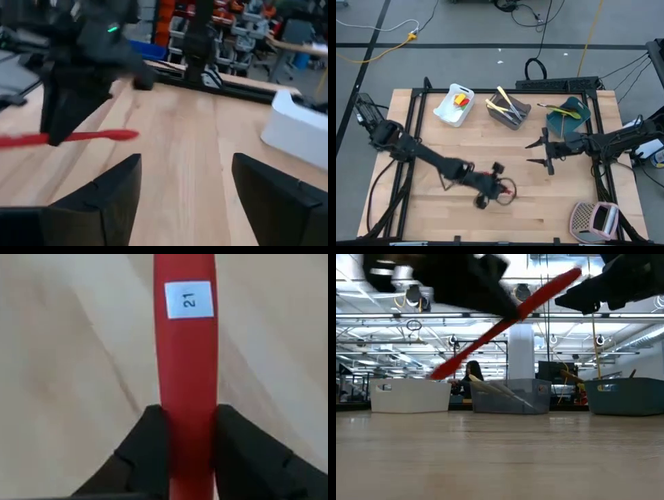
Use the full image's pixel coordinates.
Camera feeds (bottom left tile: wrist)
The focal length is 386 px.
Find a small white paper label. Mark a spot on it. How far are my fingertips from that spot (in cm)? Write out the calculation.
Where the fingertips would meet: at (190, 420), depth: about 11.0 cm
Small white paper label: at (188, 299), depth: about 10.4 cm
Ahead = object depth - fingertip depth = 10.4 - 11.0 = -0.6 cm
Right of the fingertips: about -0.1 cm
Down from the fingertips: about -3.4 cm
Total distance = sqrt(ahead^2 + right^2 + down^2) = sqrt((-0.6)^2 + (-0.1)^2 + (-3.4)^2) = 3.5 cm
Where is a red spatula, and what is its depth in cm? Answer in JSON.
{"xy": [184, 361], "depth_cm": 10.3}
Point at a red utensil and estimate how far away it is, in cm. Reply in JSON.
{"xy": [184, 337], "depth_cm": 10.3}
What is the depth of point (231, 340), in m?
0.224
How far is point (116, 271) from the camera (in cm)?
27.4
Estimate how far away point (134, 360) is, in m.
0.241
